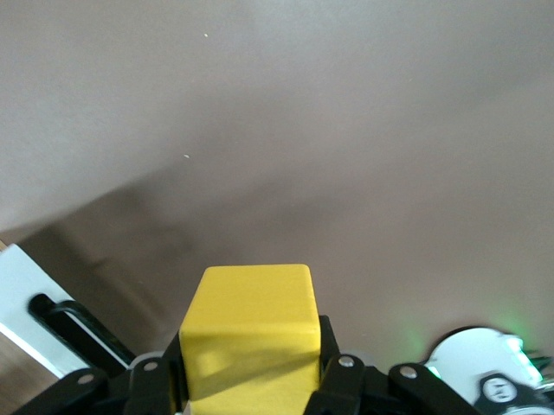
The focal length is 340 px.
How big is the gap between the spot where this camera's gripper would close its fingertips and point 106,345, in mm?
309

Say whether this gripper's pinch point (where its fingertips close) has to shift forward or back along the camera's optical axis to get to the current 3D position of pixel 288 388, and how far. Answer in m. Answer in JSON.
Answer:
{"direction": "back", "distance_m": 0.040}

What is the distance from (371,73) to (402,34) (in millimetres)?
54

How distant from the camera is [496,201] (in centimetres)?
50.5

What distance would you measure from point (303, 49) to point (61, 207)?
399 millimetres

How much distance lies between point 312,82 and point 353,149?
106 millimetres

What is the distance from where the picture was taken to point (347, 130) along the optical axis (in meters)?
0.449

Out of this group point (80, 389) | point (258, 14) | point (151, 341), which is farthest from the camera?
point (151, 341)

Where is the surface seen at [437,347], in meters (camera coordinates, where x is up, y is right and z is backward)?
(-0.266, 0.303, -0.635)

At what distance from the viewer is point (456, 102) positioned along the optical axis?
0.438 metres

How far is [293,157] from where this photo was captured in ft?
1.520

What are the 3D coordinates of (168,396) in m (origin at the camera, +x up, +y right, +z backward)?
(-0.053, -0.031, -0.093)

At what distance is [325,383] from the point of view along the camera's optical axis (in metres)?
0.101

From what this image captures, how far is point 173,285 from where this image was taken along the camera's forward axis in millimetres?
549

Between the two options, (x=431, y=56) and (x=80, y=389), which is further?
(x=431, y=56)

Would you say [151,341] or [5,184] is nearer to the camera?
[5,184]

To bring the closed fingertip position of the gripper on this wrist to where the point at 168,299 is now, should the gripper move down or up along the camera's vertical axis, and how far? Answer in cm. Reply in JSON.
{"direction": "down", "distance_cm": 9.3}

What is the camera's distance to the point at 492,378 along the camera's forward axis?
53.3cm

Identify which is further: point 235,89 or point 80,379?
point 235,89

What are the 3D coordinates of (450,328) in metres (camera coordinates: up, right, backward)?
(-0.225, 0.320, -0.620)

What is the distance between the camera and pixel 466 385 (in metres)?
0.554

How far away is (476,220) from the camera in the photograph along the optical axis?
20.46 inches

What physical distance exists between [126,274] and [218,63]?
1.161ft

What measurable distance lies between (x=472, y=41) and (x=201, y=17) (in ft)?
1.075

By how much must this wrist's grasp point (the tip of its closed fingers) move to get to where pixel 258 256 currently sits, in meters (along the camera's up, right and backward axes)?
(-0.016, -0.022, -0.368)

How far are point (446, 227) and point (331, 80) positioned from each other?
11.51 inches

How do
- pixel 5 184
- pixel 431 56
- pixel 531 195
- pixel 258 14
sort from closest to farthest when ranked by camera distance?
1. pixel 258 14
2. pixel 431 56
3. pixel 5 184
4. pixel 531 195
